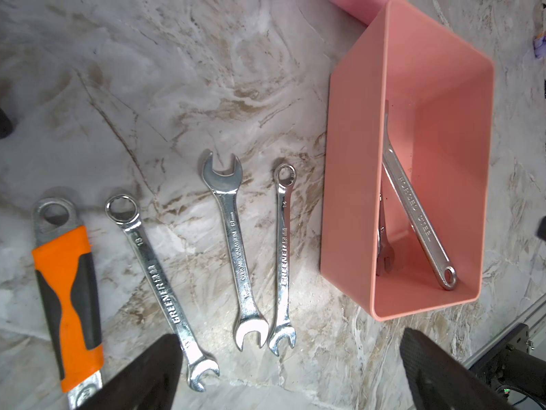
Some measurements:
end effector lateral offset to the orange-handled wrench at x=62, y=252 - Left by 14.9cm
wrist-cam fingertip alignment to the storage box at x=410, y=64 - Right by 11.9cm / up by 10.8cm
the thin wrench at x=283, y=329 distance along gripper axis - 9.4cm
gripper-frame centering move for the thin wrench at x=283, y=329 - Left by 0.9cm / down by 11.4cm
